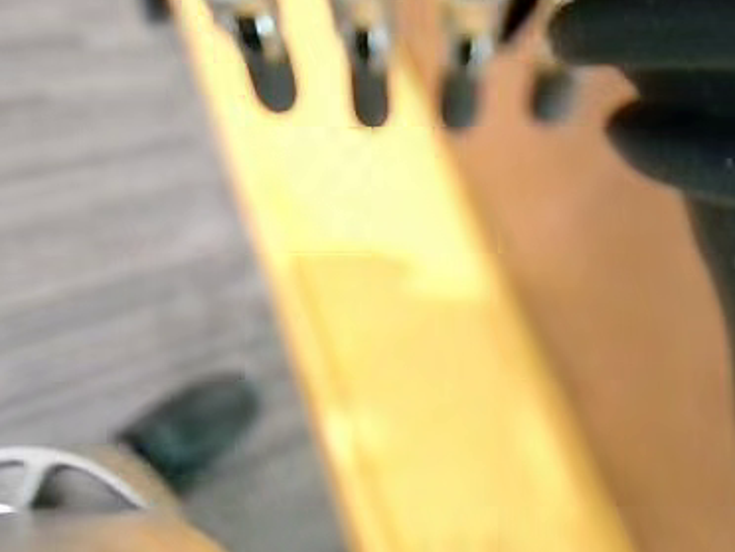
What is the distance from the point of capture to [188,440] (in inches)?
20.69

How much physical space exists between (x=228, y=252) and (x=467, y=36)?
1.530 feet

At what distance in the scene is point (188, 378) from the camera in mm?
542

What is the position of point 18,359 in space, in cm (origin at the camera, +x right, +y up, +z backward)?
(-28.5, -6.7, -50.5)

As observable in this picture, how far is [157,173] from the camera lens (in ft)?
1.895

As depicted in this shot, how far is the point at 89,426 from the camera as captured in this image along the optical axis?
510 millimetres

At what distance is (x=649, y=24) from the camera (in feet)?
0.194

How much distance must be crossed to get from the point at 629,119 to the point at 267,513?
1.739 ft

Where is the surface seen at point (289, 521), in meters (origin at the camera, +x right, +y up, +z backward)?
(-0.068, -0.215, -0.541)

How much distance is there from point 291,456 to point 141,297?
7.77 inches

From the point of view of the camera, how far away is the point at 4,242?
52.2 cm

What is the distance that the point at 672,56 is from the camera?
0.194 feet

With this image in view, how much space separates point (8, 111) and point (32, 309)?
18.8cm

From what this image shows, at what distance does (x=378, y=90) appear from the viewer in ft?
0.571

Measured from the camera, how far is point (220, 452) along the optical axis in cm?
53.6

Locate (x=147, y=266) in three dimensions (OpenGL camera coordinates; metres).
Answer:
(-0.201, 0.009, -0.554)
